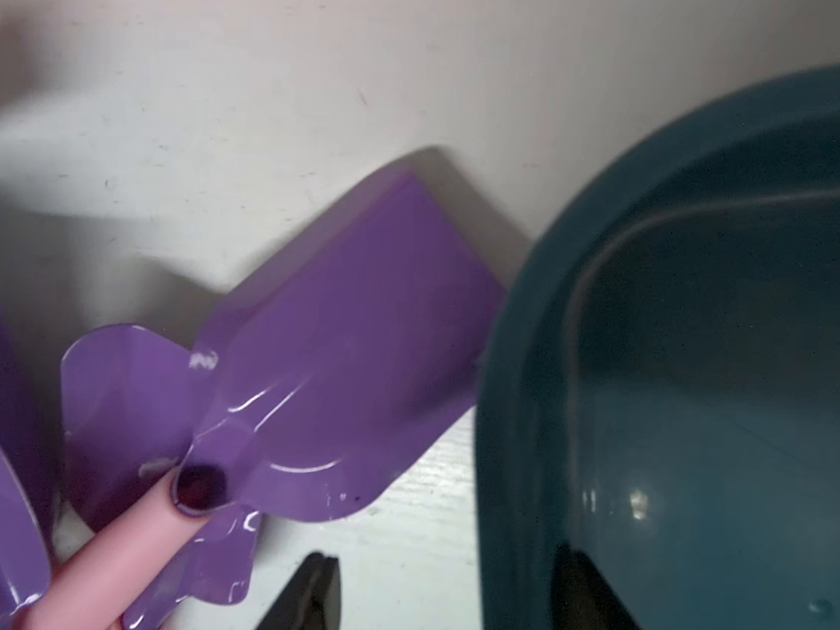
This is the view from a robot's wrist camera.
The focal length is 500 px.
* **gripper lateral delta to the purple shovel at column 331, row 372:** Left by 29 mm
